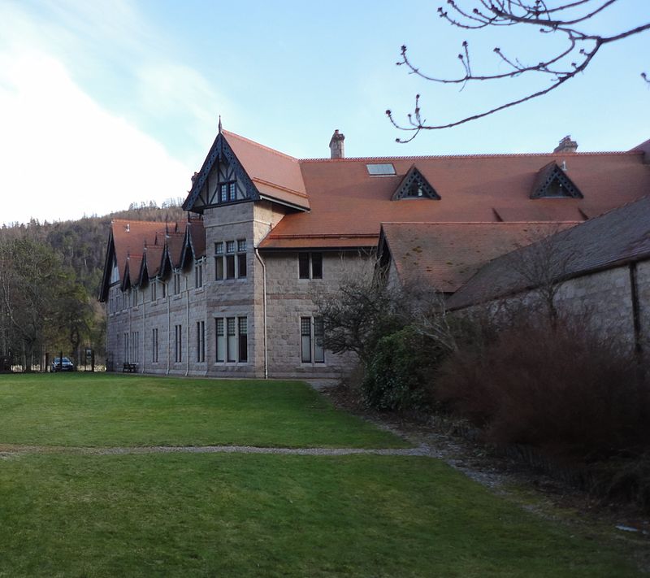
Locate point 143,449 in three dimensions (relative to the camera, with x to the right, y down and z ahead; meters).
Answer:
(-3.14, 2.76, 11.51)

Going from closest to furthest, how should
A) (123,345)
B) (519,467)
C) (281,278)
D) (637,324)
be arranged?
(519,467) → (637,324) → (281,278) → (123,345)

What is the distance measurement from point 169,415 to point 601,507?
1162cm

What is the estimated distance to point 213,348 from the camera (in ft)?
105

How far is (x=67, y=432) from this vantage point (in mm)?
13219

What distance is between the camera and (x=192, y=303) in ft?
114

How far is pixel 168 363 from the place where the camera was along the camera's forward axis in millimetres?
37969

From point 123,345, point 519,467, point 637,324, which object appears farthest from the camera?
point 123,345

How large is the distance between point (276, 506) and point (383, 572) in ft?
7.59

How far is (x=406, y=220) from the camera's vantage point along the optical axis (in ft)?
107

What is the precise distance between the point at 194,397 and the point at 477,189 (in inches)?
781

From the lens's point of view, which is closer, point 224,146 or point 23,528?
point 23,528

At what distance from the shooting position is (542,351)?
29.7 ft

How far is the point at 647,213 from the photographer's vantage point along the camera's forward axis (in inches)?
571

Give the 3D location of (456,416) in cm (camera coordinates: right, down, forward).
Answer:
(271, 264, 1378)

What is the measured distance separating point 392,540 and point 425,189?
2868 cm

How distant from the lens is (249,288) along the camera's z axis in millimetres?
31188

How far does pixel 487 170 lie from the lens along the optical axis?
36312 millimetres

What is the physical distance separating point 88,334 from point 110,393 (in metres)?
41.9

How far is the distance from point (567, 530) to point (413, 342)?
30.8ft

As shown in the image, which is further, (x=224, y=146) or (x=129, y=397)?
(x=224, y=146)

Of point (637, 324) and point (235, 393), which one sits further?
point (235, 393)

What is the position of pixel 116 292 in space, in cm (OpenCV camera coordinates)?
(-1639, 26, 5241)
